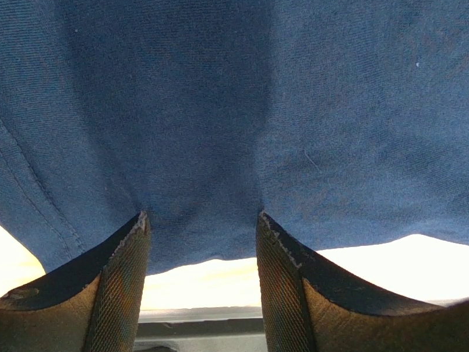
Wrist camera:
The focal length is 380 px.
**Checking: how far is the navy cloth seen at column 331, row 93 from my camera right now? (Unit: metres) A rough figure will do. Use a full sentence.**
The picture puts the navy cloth at a depth of 0.12m.

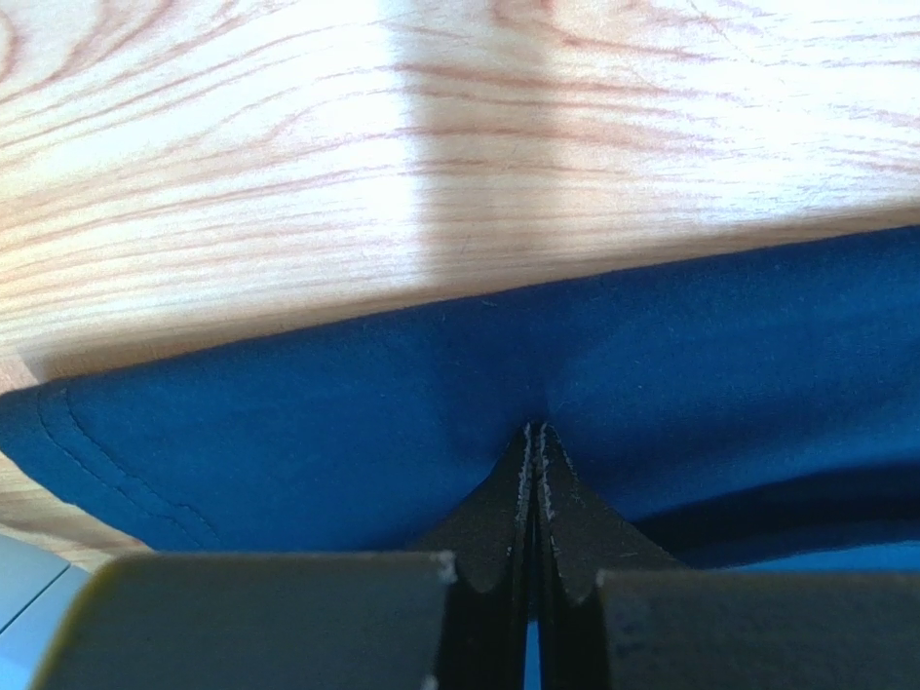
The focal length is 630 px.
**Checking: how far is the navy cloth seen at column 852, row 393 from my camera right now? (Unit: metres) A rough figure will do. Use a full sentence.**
The picture puts the navy cloth seen at column 852, row 393 at a depth of 0.13m.

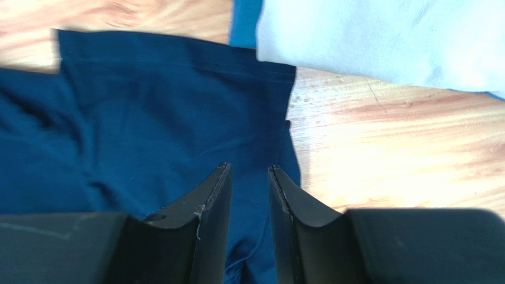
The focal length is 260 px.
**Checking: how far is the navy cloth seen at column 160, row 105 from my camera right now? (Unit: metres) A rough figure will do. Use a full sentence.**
The picture puts the navy cloth seen at column 160, row 105 at a depth of 0.21m.

